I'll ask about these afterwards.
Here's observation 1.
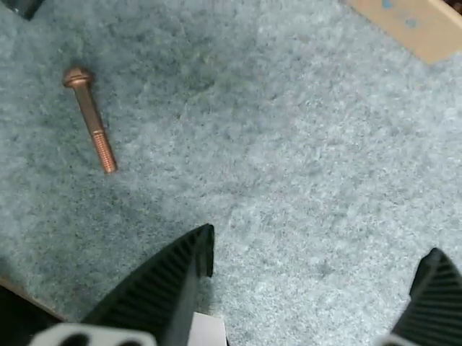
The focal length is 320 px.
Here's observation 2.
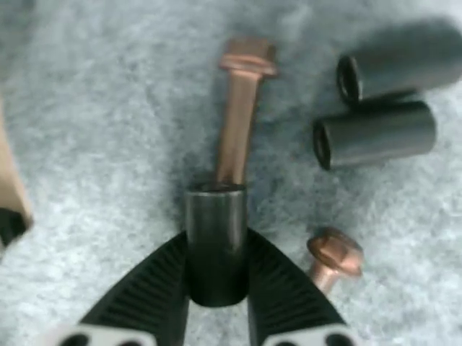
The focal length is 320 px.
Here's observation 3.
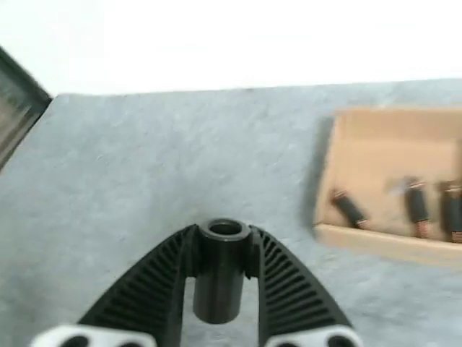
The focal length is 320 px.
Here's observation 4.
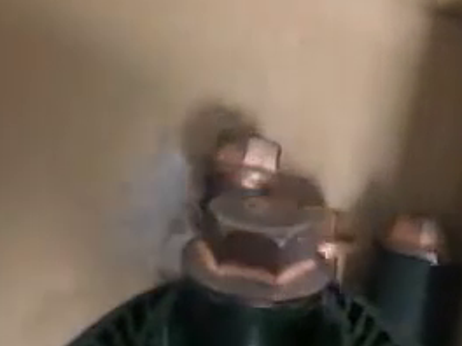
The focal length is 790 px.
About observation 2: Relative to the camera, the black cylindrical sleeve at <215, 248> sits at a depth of 0.101 meters.
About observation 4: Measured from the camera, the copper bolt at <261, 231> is 0.121 meters away.
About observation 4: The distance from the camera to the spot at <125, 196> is 0.190 meters.
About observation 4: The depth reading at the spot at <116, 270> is 0.187 meters.
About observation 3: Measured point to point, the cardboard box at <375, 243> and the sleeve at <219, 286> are 0.225 meters apart.
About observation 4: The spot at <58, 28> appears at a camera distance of 0.195 meters.
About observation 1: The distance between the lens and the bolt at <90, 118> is 0.222 meters.
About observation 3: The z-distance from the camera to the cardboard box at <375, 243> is 0.300 meters.
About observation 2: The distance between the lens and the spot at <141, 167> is 0.118 meters.
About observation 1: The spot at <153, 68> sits 0.230 meters from the camera.
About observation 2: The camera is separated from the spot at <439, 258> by 0.129 meters.
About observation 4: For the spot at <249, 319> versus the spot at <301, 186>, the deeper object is the spot at <301, 186>.
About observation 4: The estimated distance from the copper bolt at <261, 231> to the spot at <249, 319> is 0.013 meters.
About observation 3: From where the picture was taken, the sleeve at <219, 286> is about 0.119 meters away.
